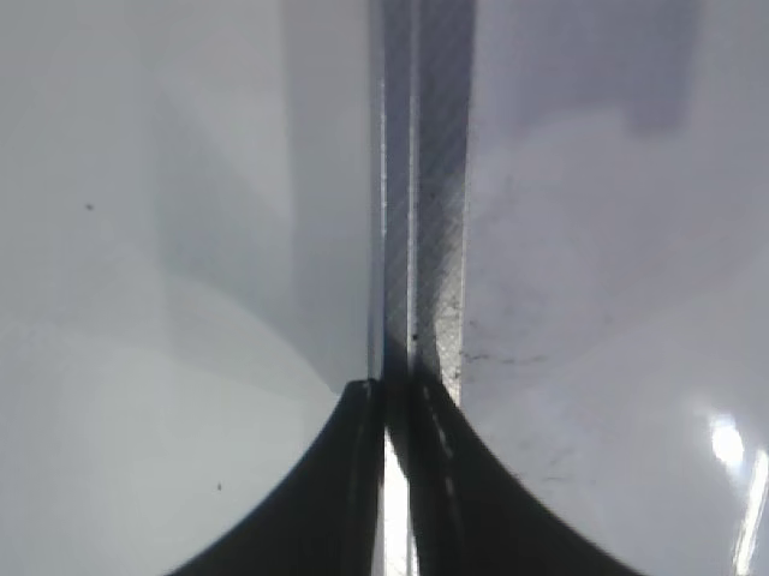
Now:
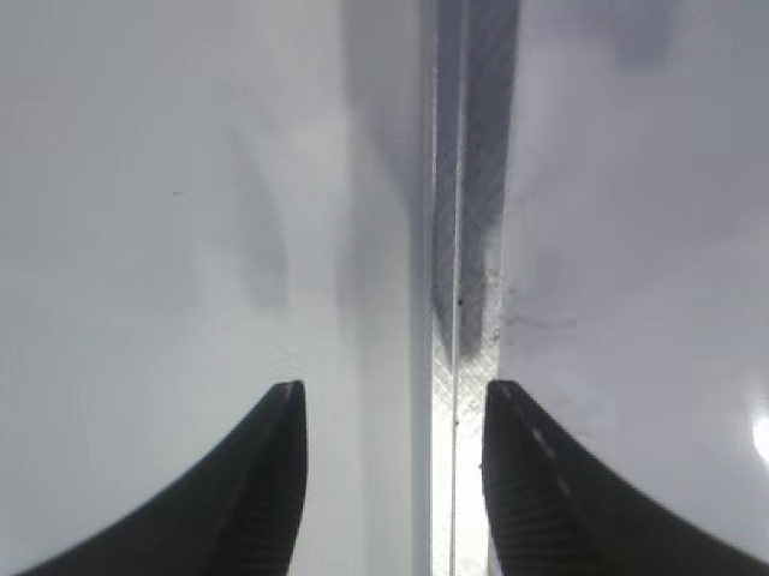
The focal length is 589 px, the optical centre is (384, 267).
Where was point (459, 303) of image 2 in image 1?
[414, 337]
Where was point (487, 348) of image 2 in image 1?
[446, 386]
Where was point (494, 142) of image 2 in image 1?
[450, 161]
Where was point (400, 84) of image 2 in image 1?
[344, 95]
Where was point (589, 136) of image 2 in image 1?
[555, 155]
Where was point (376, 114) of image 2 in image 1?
[317, 128]
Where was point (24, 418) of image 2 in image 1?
out of view
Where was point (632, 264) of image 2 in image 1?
[602, 294]
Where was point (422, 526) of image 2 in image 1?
out of view
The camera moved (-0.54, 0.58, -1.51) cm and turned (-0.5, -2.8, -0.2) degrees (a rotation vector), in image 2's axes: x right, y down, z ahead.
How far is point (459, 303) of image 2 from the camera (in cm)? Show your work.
Match in image 1: (414, 337)
Lens distortion: small
Without the rotation = (414, 337) rotated by (0.5, 2.8, 0.2) degrees = (443, 332)
Shift in y = 332 - 303 = 29 px
Pixels from centre = 332 - 267 = 65 px
Depth = (focal length * move down - pixels from centre * move ahead) / shift = (589 * 0.58 - 65 * (-1.51)) / 29 = (341.62 - (-98.15)) / 29 = 439.77 / 29 = 15.2 cm
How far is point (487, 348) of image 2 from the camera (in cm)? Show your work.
Match in image 1: (446, 386)
Lens distortion: small
Without the rotation = (446, 386) rotated by (0.5, 2.8, 0.2) degrees = (475, 382)
Shift in y = 382 - 348 = 34 px
Pixels from centre = 382 - 267 = 115 px
Depth = (focal length * move down - pixels from centre * move ahead) / shift = (589 * 0.58 - 115 * (-1.51)) / 34 = (341.62 - (-173.65)) / 34 = 515.27 / 34 = 15.2 cm
